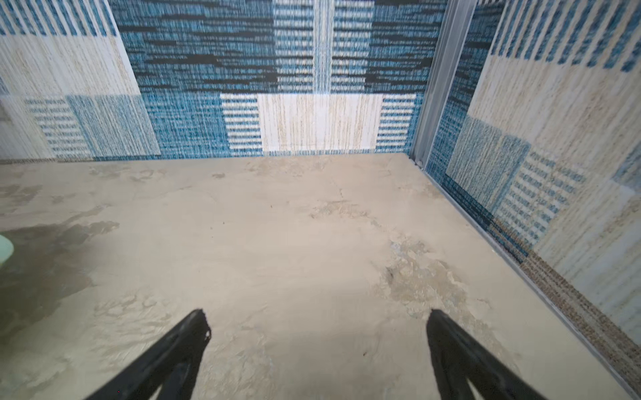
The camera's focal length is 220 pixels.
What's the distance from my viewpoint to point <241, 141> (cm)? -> 48.2 cm
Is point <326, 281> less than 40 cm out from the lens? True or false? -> True
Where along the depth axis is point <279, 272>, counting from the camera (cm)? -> 24.1 cm
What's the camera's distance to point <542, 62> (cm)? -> 27.3 cm
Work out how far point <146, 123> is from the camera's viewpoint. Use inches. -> 17.4 in
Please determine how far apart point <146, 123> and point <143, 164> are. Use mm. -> 85 mm
